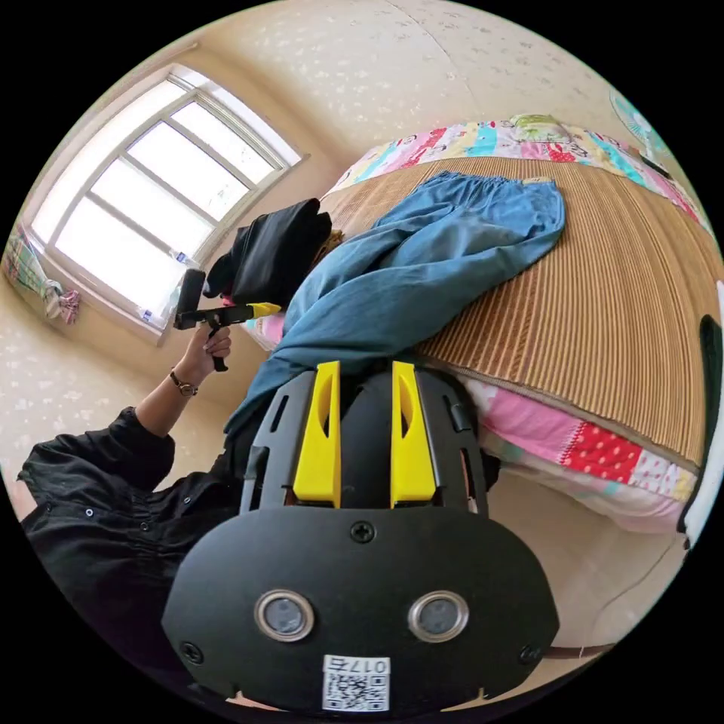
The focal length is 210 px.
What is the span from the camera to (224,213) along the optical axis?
1268 millimetres

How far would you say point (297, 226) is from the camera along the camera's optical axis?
0.547 metres

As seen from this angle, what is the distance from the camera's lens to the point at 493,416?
0.248 m

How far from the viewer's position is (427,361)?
31.4 cm

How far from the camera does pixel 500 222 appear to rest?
33.5 cm

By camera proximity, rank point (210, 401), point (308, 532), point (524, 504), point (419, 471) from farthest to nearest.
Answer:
point (210, 401), point (524, 504), point (419, 471), point (308, 532)

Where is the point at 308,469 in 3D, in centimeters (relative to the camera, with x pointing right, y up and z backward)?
(-1.8, -3.4, -6.5)

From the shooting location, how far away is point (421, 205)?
1.580 ft

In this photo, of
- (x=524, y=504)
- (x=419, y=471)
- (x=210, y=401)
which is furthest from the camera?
(x=210, y=401)

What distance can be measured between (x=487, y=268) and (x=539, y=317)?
108 millimetres

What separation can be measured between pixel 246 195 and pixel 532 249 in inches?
82.61

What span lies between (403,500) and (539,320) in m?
0.322

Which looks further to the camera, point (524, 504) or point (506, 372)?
point (524, 504)

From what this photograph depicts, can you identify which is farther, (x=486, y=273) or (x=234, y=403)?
(x=234, y=403)

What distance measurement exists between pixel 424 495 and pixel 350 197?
1.186m

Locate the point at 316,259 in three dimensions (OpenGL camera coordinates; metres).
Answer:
(-0.149, 0.365, -0.641)

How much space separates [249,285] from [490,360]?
0.665 m

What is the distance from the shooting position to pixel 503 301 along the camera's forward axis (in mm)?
276

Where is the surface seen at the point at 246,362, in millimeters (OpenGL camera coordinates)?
(-993, 59, -1664)

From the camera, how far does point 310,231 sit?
0.588 meters

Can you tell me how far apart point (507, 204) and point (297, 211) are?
1.954 ft

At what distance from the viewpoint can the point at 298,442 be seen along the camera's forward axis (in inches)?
2.88
